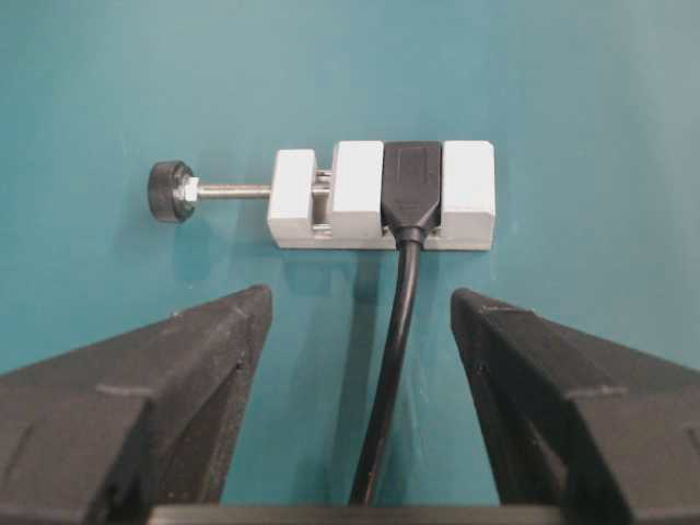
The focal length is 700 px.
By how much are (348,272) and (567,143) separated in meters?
0.080

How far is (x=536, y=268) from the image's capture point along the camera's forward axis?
19.5cm

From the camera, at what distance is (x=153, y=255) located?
21.2cm

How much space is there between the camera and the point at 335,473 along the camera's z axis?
174 millimetres

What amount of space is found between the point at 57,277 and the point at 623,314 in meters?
0.164

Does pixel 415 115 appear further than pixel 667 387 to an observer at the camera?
Yes

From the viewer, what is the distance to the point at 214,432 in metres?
0.121

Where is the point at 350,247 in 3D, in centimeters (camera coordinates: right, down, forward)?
(0.3, -0.3, 20.1)

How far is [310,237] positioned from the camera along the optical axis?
19.7cm

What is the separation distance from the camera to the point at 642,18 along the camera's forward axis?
9.35 inches

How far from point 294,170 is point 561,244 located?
7.9cm

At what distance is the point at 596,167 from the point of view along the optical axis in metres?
0.209

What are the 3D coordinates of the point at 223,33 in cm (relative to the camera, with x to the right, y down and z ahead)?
(-4.3, -8.3, 25.7)

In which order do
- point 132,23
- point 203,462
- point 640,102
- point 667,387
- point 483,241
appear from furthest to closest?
point 132,23
point 640,102
point 483,241
point 203,462
point 667,387

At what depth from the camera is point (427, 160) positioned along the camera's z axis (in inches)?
7.37

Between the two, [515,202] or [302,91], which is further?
[302,91]

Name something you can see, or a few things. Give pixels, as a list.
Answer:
- thin dark cable (394,362)

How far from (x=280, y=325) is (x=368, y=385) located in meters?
0.030
